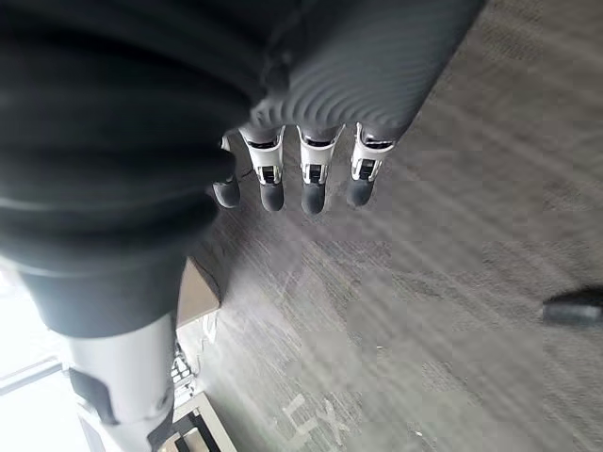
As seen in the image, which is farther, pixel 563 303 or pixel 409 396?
pixel 409 396

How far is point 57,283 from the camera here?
0.055m

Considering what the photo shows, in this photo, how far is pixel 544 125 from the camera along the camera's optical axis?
40.9 cm

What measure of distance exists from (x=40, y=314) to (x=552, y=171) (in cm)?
56.5

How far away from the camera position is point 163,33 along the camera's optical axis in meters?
0.046

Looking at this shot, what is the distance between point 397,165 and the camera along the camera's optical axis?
0.586 m

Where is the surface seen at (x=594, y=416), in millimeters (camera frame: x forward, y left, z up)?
(469, -500, -287)

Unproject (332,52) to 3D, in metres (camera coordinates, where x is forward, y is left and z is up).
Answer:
(0.067, -0.010, 0.042)

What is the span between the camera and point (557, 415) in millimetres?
515

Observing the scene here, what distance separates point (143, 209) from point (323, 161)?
0.111 meters

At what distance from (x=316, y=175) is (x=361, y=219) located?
55.9 cm

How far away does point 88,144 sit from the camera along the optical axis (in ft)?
0.157

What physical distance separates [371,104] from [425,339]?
700 mm

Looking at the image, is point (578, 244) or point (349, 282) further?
point (349, 282)

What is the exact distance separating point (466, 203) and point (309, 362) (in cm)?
79.5

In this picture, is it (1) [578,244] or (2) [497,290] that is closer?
(1) [578,244]

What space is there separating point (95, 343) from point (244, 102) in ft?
0.200

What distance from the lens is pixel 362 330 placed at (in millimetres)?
815

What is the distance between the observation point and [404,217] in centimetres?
61.2

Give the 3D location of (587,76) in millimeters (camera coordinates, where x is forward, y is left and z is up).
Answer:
(361, -373, 204)

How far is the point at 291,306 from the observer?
1057 millimetres

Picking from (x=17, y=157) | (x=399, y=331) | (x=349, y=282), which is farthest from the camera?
(x=349, y=282)

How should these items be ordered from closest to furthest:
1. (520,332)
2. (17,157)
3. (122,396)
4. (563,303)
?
(17,157) → (122,396) → (563,303) → (520,332)
